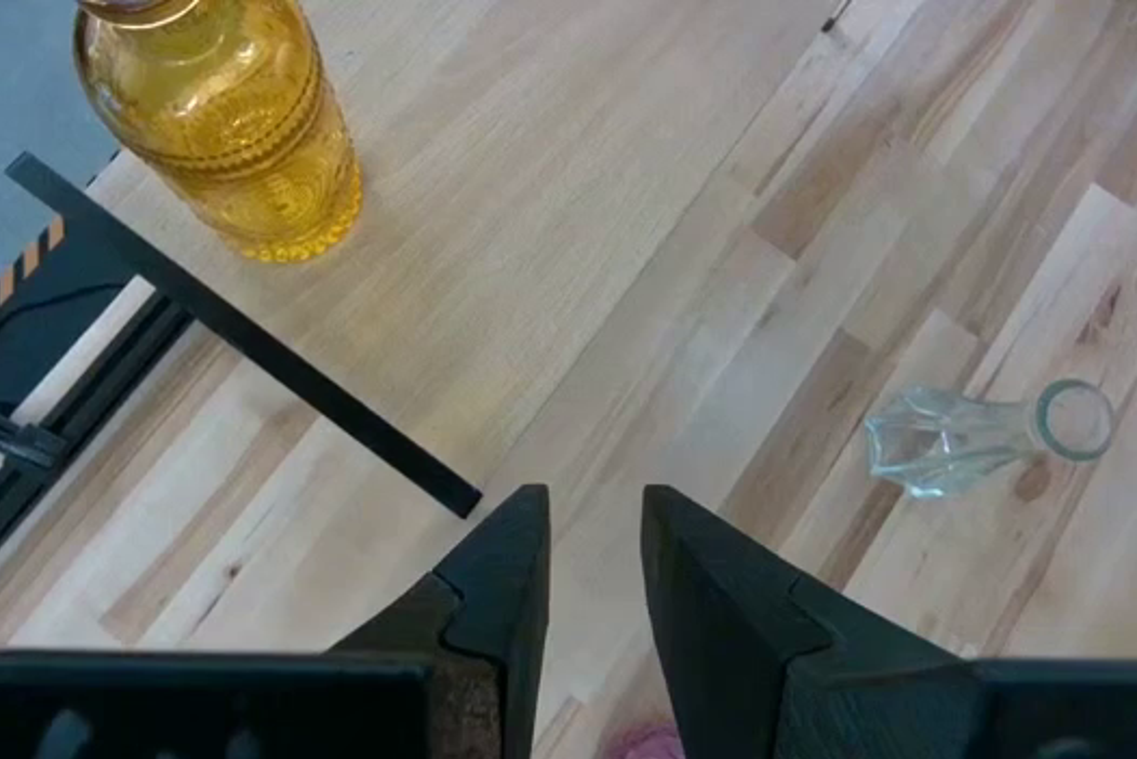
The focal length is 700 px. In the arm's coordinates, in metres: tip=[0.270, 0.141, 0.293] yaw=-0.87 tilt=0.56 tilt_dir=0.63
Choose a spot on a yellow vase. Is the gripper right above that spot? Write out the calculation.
Yellow vase: pixel (202, 68)
Spot straight below the gripper: (537, 537)
Offset right in the image ≈ -0.096 m
Offset up in the image ≈ 0.117 m
Image right, in the arm's axes = (cos(yaw), sin(yaw)) = (cos(-0.87), sin(-0.87)) = (0.645, -0.764)
Image up, in the arm's axes = (-sin(yaw), cos(yaw)) = (0.764, 0.645)
Move = offset right · image right + offset up · image up = -0.096 · (0.645, -0.764) + 0.117 · (0.764, 0.645) = (0.027, 0.149) m
Goal = tip + move = (0.270, 0.141) + (0.027, 0.149) = (0.297, 0.290) m
Length of the move = √(0.027² + 0.149²) = 0.151 m
Lined up (within 0.02 m)? 0.151 ≥ 0.02, so no
